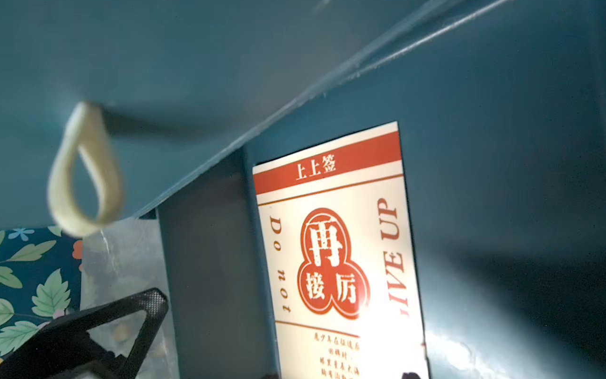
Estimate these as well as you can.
[request] Next, the distance between the surface at (506, 333) and the surface at (523, 373).
[reply] I get 0.5 in.
[request] Next, the distance between the surface at (331, 245) and the surface at (499, 260).
[reply] I get 3.0 in.
[request] Next, the distance between the surface at (445, 62) and the surface at (307, 201).
[reply] I get 3.5 in.
[request] If I'm looking through this camera, how far away is the surface at (499, 260)?
[reply] It's 4.4 in away.
[request] Check: the surface at (14, 118) nearer than 6 in to camera? (Y/N)
[reply] Y
[request] I need to know: is the surface at (331, 245) nearer the camera than the surface at (445, 62) is? (Y/N)
[reply] N
[request] What is the distance between the camera and the surface at (307, 201)?
[reply] Its depth is about 6.7 in.
[request] I want to know how far the surface at (523, 373) is from the camera.
[reply] Estimated at 4.2 in.
